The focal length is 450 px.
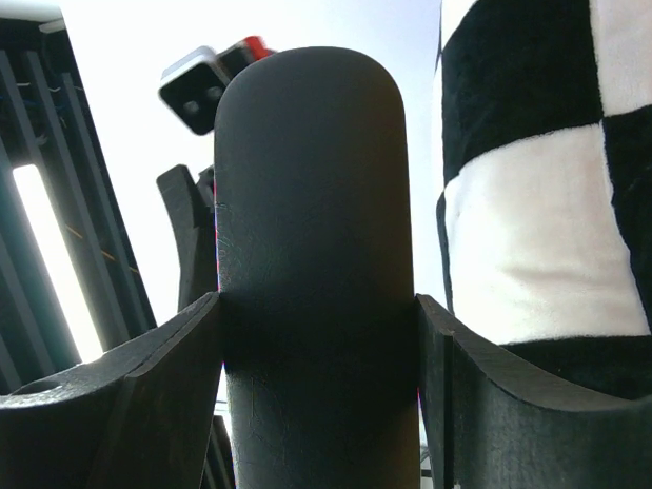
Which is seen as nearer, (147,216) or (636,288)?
(636,288)

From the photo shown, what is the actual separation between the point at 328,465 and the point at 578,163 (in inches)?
10.52

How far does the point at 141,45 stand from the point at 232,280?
909mm

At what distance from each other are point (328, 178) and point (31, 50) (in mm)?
2864

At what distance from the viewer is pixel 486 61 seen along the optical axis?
365 millimetres

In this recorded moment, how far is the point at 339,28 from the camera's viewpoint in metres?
0.75

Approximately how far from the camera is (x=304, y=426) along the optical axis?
4.72 inches

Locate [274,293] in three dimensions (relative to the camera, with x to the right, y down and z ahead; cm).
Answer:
(-1.4, 1.3, 12.1)

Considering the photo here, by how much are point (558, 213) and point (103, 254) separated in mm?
2875

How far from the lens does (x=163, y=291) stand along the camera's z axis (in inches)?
43.09

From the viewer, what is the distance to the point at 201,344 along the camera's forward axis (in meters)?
0.12

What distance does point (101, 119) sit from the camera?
972 millimetres

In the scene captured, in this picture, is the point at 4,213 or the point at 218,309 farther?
the point at 4,213

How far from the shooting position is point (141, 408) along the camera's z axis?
8.2 cm

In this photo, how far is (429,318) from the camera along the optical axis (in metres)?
0.12

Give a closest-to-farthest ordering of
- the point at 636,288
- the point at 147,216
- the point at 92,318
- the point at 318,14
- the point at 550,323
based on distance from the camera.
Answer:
the point at 636,288
the point at 550,323
the point at 318,14
the point at 147,216
the point at 92,318

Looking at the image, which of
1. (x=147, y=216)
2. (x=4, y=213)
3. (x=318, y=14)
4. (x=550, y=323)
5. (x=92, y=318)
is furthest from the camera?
(x=92, y=318)

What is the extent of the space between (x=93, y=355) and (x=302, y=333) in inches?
116.60

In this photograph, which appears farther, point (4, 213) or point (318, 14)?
point (4, 213)

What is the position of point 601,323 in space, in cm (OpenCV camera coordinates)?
(16.6, 4.7, 26.6)

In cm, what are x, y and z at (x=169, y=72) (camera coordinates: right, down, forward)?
(-9.8, -10.7, 28.4)

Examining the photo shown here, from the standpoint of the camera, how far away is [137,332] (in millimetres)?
2972

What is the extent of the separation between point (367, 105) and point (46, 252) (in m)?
2.76
